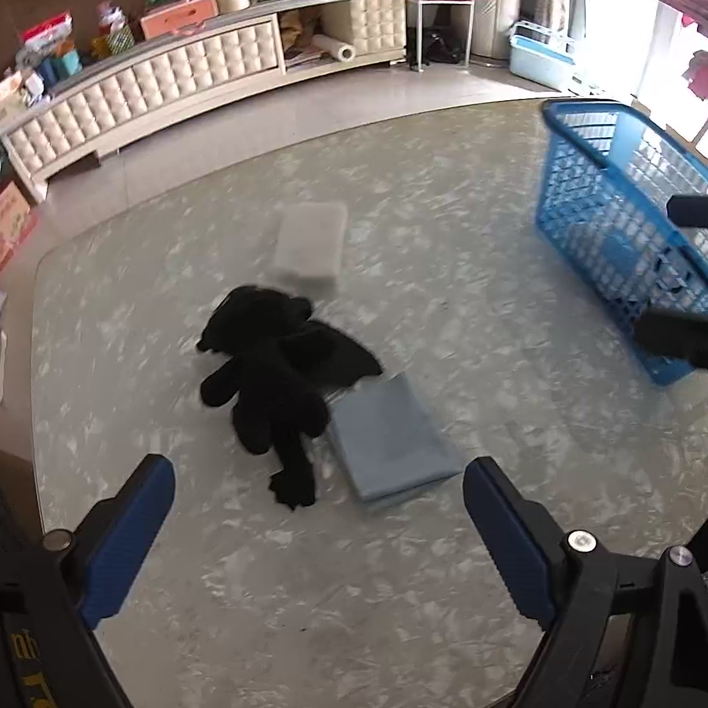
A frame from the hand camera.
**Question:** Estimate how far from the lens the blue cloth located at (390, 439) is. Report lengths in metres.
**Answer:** approximately 0.253 m

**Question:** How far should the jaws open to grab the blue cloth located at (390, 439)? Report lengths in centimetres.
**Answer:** approximately 7.0 cm

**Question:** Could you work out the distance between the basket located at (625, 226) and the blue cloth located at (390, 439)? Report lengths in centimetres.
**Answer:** approximately 23.6 cm

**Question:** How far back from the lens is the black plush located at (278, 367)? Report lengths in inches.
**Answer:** approximately 9.8 in

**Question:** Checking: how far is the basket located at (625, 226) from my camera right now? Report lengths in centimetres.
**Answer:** approximately 21.4 cm

